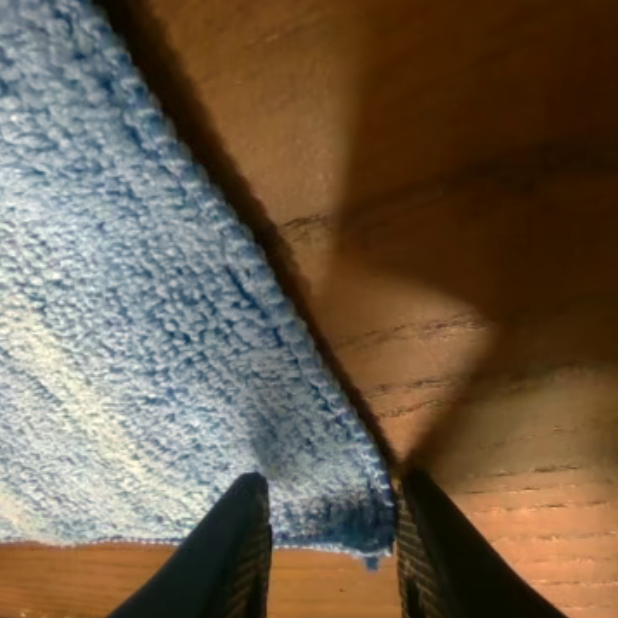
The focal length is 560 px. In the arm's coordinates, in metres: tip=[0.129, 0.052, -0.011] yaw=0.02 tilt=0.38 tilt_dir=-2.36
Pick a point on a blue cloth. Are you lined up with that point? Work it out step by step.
Blue cloth: pixel (49, 362)
Spot straight below the gripper: (327, 508)
Offset right in the image ≈ -0.050 m
Offset up in the image ≈ 0.019 m
Image right, in the arm's axes = (cos(yaw), sin(yaw)) = (cos(0.02), sin(0.02)) = (1.000, 0.020)
Image up, in the arm's axes = (-sin(yaw), cos(yaw)) = (-0.020, 1.000)
Move = offset right × image right + offset up × image up = -0.050 × (1.000, 0.020) + 0.019 × (-0.020, 1.000) = (-0.050, 0.018) m
New position = tip + move = (0.129, 0.052) + (-0.050, 0.018) = (0.079, 0.070) m
Length of the move = √((-0.050)² + 0.018²) = 0.053 m
Lined up (within 0.02 m)? 0.053 ≥ 0.02, so no
